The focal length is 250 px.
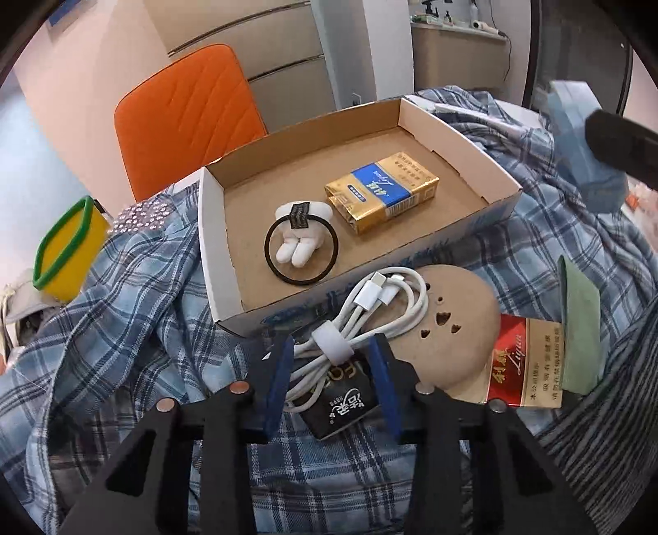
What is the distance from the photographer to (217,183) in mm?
244

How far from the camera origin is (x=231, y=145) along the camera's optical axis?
1.458ft

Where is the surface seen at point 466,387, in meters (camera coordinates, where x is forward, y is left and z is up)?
(0.110, -0.074, -0.060)

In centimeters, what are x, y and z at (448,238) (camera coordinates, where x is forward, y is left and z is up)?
(15.4, -8.1, 2.4)

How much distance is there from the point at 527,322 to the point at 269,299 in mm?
179

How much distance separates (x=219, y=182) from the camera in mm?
248

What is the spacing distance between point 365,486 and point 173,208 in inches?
13.53

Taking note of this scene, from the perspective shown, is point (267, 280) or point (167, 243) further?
point (167, 243)

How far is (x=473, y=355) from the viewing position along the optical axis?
0.340ft

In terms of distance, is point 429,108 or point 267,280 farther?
point 429,108

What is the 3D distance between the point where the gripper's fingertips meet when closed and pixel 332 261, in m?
0.064

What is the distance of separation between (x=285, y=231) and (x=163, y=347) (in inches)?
5.29

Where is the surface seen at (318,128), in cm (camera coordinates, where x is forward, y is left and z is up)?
(24.3, 1.1, 16.0)

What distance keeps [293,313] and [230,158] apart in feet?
0.609

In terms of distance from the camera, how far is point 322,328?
0.125 metres

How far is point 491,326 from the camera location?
0.109 m

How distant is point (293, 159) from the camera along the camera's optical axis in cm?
26.0

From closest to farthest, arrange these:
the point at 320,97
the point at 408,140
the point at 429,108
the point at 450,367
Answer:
1. the point at 450,367
2. the point at 408,140
3. the point at 429,108
4. the point at 320,97

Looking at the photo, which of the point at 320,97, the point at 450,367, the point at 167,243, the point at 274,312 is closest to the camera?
the point at 450,367

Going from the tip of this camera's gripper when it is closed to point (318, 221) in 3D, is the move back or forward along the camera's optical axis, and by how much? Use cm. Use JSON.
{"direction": "forward", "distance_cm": 4.3}

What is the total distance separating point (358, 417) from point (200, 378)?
0.339 ft

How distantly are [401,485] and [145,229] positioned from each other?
0.344 meters

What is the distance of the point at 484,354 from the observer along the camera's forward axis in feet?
0.344

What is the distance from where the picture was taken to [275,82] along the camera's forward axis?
721 mm

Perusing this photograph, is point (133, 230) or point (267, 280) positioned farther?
point (133, 230)

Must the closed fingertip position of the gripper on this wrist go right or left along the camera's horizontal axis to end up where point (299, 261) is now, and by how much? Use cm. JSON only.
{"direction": "left", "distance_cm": 2.0}

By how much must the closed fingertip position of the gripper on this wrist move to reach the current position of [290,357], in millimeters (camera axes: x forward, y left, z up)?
(-23, 16, -2)
